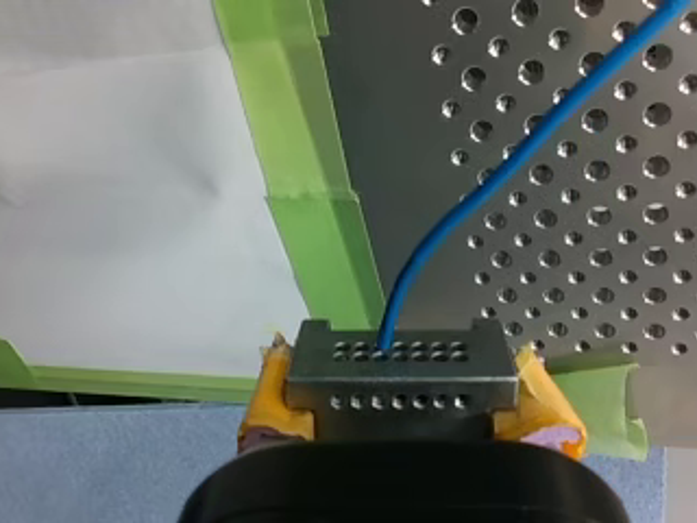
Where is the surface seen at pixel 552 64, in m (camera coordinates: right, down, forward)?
(0.070, -0.068, 0.224)

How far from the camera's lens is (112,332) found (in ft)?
1.352

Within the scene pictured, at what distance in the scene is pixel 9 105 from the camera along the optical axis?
32.3 cm

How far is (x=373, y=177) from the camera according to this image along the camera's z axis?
0.907 feet

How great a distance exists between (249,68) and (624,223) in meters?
0.159

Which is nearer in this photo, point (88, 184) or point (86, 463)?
point (88, 184)

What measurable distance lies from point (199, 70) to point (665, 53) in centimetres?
17.4

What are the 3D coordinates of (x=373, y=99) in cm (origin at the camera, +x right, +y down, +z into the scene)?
(1.0, -6.2, 25.4)

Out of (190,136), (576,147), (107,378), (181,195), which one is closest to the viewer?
(576,147)

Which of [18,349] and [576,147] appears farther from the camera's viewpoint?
[18,349]

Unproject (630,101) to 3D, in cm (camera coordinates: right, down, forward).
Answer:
(9.7, -5.5, 22.3)

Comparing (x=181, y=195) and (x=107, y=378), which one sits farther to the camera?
(x=107, y=378)

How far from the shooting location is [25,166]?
0.346m

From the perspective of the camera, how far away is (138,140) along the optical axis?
0.306 metres

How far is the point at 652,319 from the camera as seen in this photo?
275 millimetres

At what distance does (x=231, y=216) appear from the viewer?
1.037 ft

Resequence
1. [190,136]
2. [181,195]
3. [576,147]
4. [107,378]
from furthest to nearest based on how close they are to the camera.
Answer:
[107,378], [181,195], [190,136], [576,147]

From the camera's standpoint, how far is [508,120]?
0.241 metres

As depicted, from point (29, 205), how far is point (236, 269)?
0.121 m

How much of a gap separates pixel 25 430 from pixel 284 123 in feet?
1.060

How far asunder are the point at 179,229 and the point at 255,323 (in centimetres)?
6.6

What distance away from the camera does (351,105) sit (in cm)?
25.9

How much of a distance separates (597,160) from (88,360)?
1.140ft
